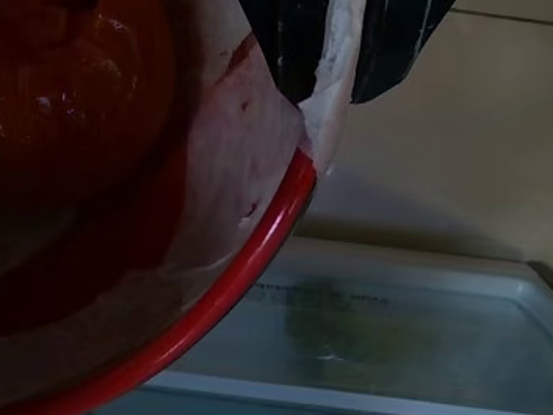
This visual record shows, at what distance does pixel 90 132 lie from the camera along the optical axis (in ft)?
0.620

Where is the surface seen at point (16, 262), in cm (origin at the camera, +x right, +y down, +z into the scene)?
(-8.8, 1.8, 21.0)

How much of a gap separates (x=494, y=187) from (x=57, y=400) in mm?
603

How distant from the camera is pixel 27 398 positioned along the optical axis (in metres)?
0.139

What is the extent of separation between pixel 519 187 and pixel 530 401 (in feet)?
0.976

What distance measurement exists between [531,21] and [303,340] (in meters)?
0.407

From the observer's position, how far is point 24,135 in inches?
7.39

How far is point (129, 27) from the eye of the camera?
192mm

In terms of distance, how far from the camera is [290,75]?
8.1 centimetres

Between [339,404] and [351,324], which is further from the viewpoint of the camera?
[351,324]

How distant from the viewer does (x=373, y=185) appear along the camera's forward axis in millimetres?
666

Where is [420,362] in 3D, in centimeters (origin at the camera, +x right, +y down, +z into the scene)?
(10.7, 11.4, 46.6)

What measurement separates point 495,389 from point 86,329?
13.86 inches

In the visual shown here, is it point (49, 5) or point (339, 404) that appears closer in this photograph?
point (49, 5)

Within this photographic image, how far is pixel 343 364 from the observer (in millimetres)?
452

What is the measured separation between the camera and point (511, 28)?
627mm

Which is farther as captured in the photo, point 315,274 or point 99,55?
point 315,274

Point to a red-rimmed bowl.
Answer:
[140, 277]
